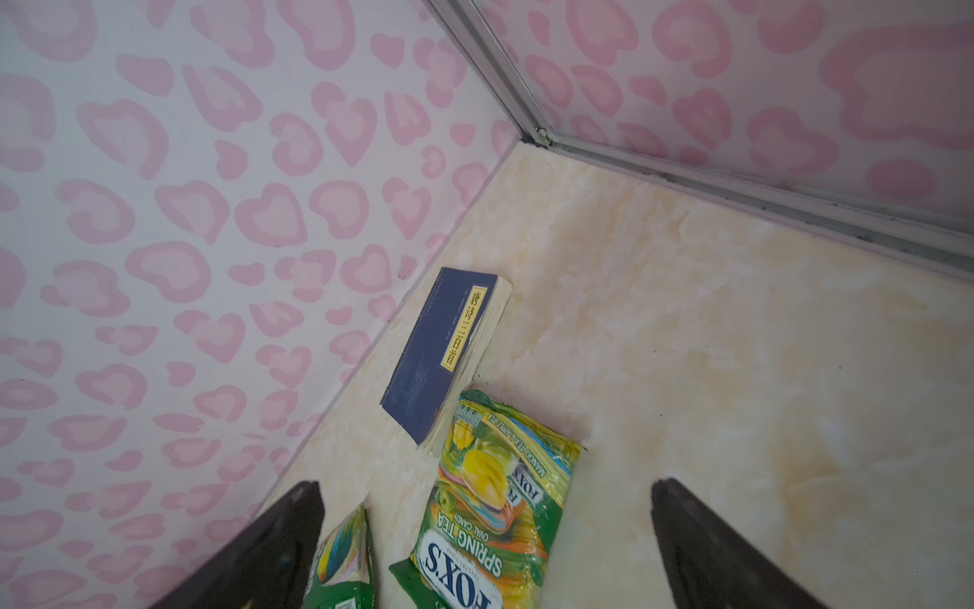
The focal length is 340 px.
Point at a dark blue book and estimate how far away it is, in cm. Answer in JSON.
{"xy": [458, 320], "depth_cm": 38.7}
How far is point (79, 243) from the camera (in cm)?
34.3
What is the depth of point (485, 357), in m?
0.36
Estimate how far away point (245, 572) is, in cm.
6.6
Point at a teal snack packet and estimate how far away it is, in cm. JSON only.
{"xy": [340, 578], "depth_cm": 33.0}
